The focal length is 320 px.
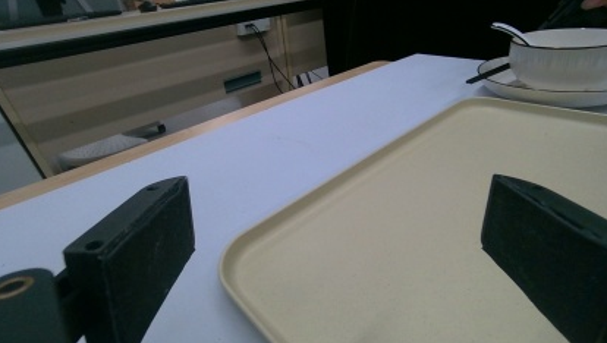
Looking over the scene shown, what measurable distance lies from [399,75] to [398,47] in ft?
2.353

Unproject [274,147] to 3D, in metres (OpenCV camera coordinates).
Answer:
(-0.033, -0.028, 0.367)

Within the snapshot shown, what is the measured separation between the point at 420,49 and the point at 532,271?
1.174 meters

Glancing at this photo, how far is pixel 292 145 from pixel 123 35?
877mm

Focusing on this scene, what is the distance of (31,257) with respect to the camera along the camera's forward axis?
0.809ft

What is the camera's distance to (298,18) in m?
1.558

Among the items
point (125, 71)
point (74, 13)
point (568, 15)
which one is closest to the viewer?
point (568, 15)

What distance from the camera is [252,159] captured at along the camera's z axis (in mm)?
349

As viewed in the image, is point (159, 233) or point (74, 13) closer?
point (159, 233)

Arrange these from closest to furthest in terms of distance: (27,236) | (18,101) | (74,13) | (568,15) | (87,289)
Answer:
(87,289)
(27,236)
(568,15)
(18,101)
(74,13)

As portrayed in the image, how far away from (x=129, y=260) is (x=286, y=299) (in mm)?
137

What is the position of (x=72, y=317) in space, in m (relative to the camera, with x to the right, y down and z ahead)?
(-0.042, 0.026, 0.057)

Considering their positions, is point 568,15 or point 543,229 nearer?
point 543,229

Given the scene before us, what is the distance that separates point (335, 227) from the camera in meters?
0.236

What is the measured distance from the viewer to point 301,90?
23.79 inches

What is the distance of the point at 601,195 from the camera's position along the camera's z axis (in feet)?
0.767

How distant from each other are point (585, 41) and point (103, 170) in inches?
24.58

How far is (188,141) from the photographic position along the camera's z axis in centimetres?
40.7

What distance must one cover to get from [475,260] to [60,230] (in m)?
0.326

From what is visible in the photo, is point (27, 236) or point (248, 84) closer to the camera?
point (27, 236)

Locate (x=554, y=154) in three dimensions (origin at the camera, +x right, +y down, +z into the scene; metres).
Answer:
(0.227, -0.015, 0.286)

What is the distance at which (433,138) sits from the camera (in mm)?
337

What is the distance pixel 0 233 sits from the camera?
0.912ft
